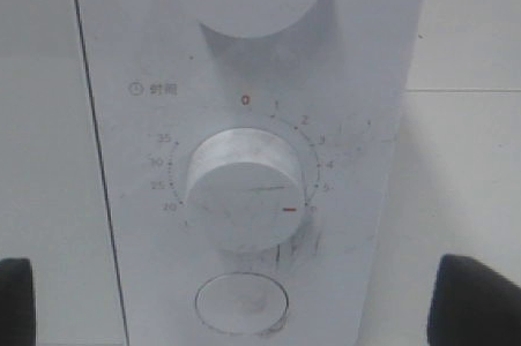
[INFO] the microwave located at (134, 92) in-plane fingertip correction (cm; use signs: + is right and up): [-3, 3]
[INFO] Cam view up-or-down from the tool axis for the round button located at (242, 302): down
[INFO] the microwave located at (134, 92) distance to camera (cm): 17
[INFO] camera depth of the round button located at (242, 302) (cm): 22
